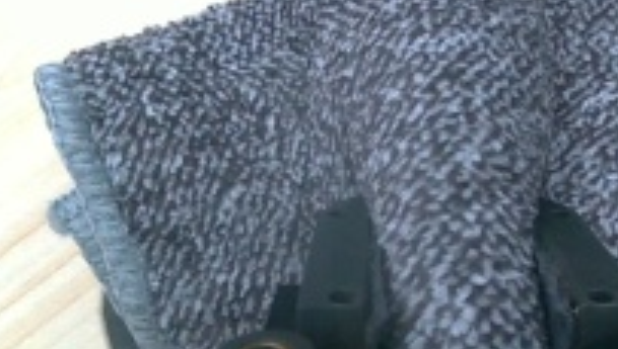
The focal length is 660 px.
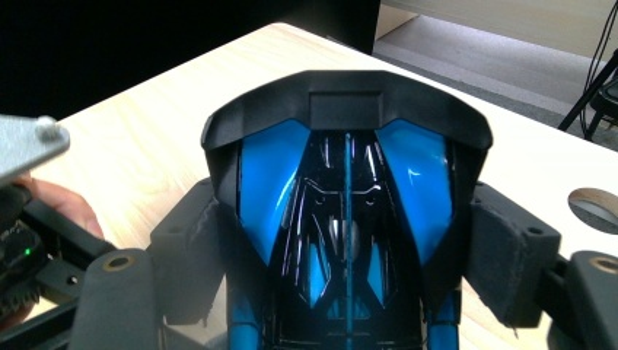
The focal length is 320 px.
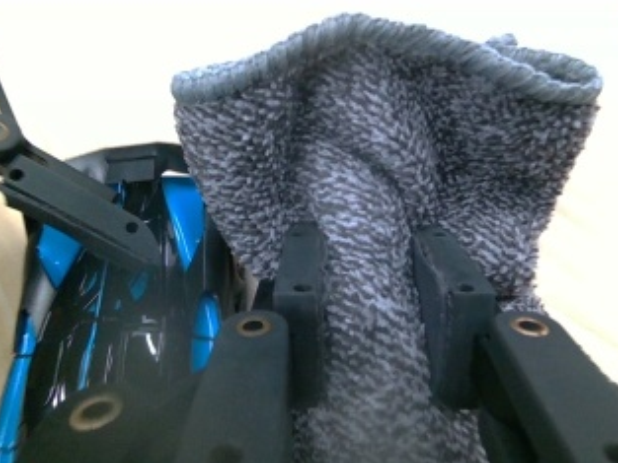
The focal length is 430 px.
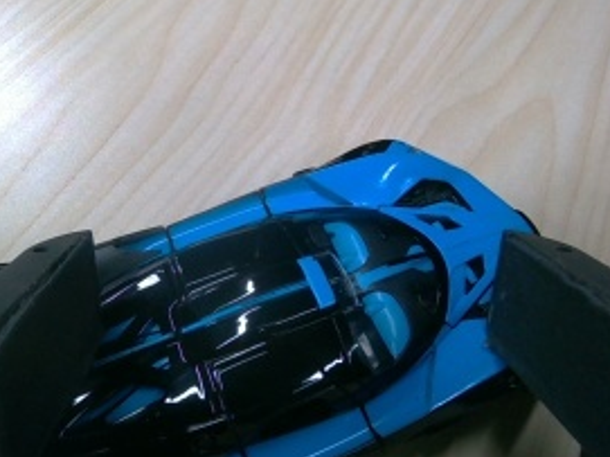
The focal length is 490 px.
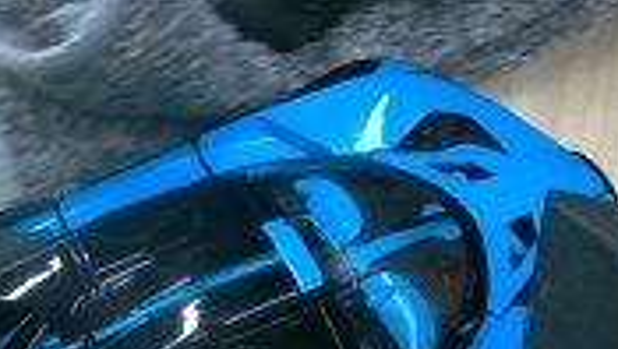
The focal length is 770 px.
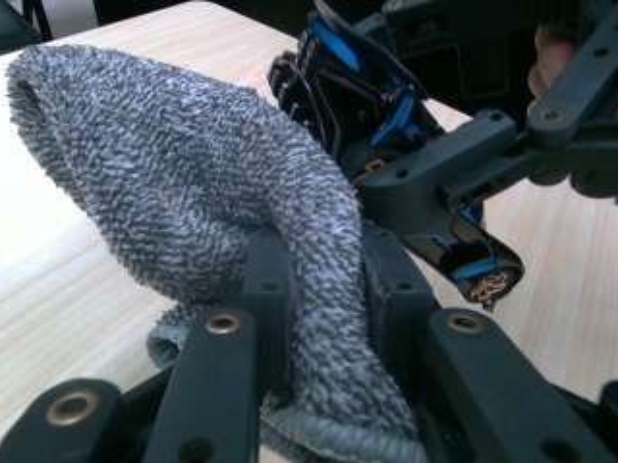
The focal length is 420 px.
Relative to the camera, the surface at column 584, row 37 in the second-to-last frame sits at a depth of 18.5 centimeters.
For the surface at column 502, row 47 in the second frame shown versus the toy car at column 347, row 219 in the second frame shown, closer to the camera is the toy car at column 347, row 219 in the second frame shown.
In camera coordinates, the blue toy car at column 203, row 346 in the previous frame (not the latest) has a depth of 8.8 centimeters.
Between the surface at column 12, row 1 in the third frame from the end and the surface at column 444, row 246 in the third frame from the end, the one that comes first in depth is the surface at column 444, row 246 in the third frame from the end.
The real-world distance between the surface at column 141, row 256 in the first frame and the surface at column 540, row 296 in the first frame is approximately 5.6 centimeters.
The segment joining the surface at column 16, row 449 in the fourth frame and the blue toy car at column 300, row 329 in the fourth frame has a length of 4.8 centimeters.
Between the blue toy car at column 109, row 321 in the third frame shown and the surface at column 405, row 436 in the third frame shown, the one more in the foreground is the surface at column 405, row 436 in the third frame shown.
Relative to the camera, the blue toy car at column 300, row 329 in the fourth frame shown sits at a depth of 8.9 centimeters.
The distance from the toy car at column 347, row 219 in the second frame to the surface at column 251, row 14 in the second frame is 105.3 centimeters.
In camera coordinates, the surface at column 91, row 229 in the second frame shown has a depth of 13.3 centimeters.
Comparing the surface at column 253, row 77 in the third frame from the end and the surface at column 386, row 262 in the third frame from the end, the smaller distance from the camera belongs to the surface at column 386, row 262 in the third frame from the end.
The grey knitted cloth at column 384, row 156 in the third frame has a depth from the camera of 8.1 centimeters.
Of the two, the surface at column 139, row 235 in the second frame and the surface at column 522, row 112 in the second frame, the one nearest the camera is the surface at column 139, row 235 in the second frame.
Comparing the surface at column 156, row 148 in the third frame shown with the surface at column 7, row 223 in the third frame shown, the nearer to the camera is the surface at column 156, row 148 in the third frame shown.
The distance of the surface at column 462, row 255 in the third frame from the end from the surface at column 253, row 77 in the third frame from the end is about 10.3 centimeters.
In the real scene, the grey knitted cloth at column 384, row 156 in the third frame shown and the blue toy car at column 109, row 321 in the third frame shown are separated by 8.8 centimeters, point to point.
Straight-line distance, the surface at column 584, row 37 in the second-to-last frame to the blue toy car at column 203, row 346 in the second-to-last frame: 13.2 centimeters.
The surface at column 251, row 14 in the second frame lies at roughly 97.8 centimeters from the camera.
